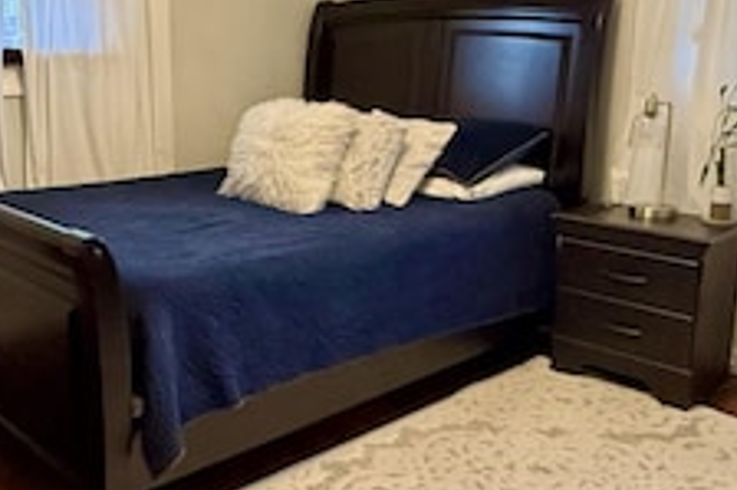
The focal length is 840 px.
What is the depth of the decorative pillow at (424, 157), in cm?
342.6
